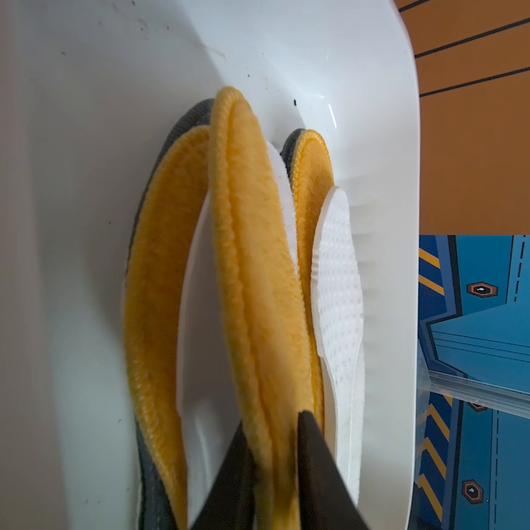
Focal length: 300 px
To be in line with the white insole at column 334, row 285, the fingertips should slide 1.3 inches right.
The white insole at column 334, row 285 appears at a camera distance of 7.1 inches.
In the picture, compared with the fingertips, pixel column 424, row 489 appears lower.
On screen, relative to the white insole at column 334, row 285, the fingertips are lower.
